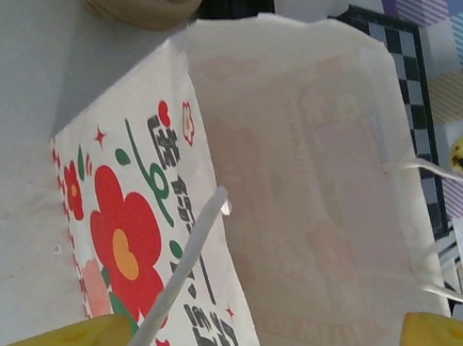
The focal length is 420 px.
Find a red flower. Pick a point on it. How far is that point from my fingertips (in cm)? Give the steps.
Where the fingertips would meet: at (265, 335), depth ≈ 9.3 cm
Red flower: at (74, 199), depth ≈ 32.7 cm
Forward = object depth - fingertip depth = 32.7 - 9.3 = 23.4 cm
Right of the fingertips ≈ -14.8 cm
Down from the fingertips ≈ -1.7 cm
Total distance = sqrt(forward^2 + right^2 + down^2) = sqrt(23.4^2 + (-14.8)^2 + (-1.7)^2) = 27.7 cm
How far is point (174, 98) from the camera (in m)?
0.172
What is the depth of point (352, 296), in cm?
27.3
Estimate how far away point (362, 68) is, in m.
0.223
